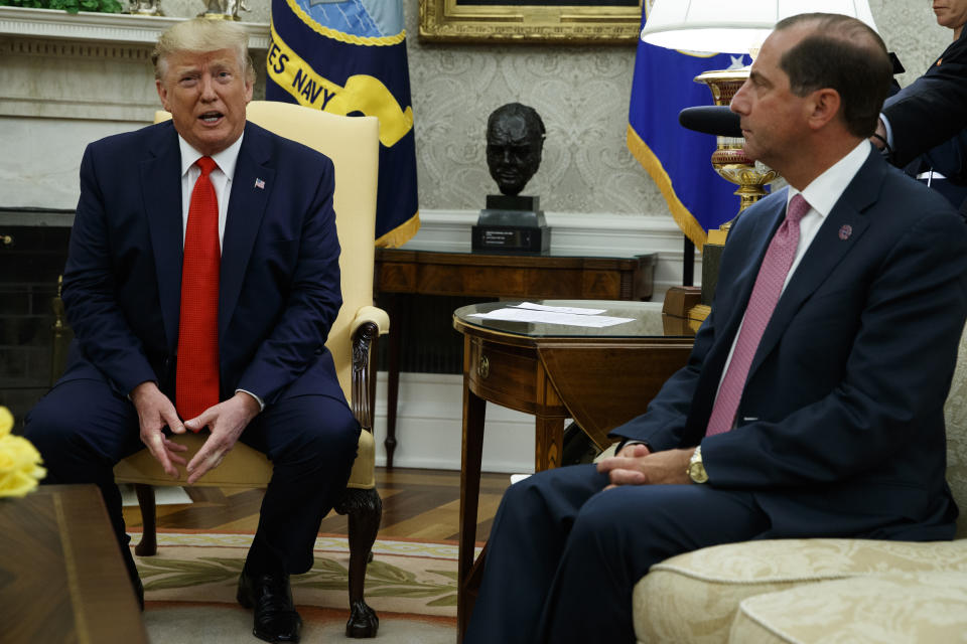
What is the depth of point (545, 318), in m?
2.299
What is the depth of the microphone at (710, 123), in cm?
218.4
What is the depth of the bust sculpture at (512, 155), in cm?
375.4
